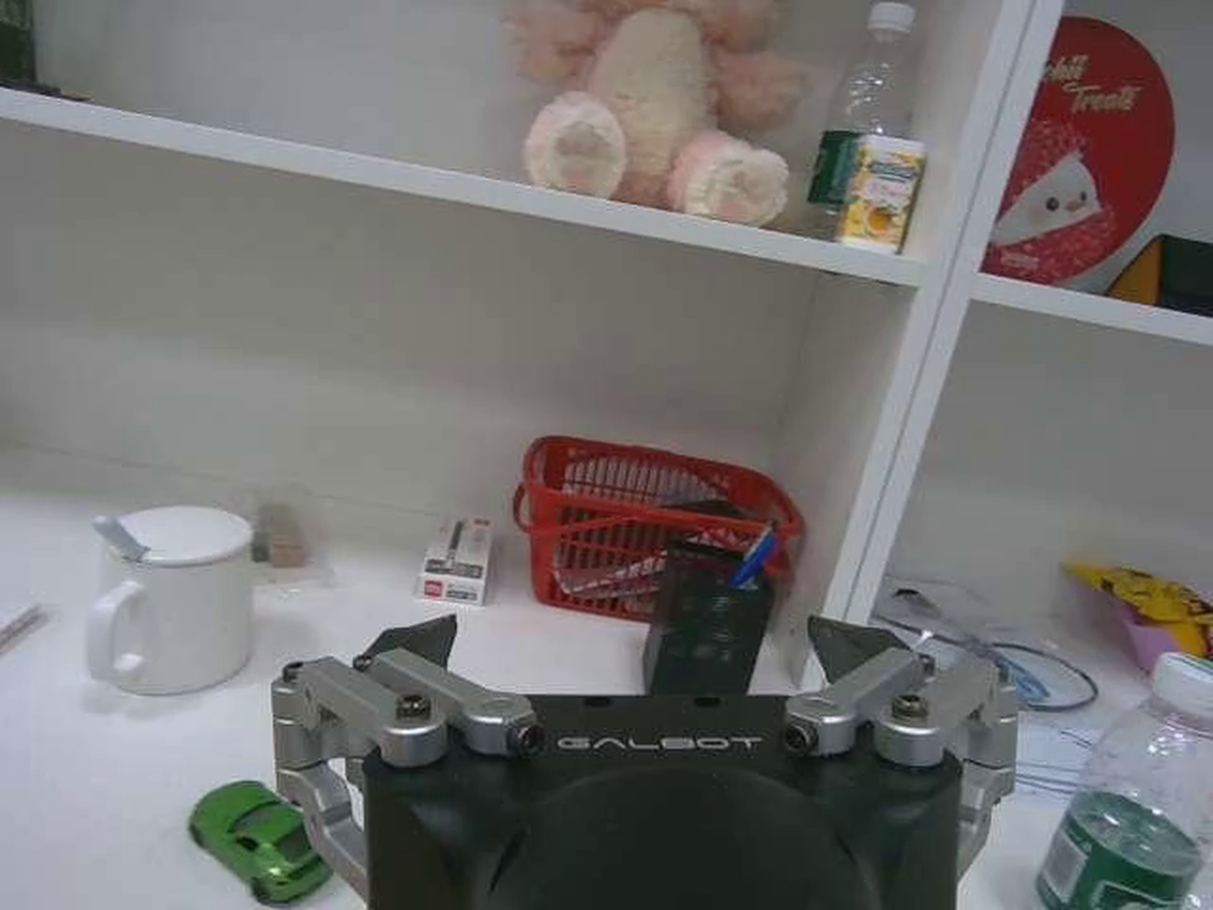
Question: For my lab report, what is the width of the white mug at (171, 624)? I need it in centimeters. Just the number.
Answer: 9.1

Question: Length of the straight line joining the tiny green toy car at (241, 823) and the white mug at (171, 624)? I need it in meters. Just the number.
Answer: 0.149

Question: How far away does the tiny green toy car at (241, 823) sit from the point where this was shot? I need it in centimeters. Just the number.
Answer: 36.4

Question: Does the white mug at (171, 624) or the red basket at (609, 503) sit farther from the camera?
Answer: red basket

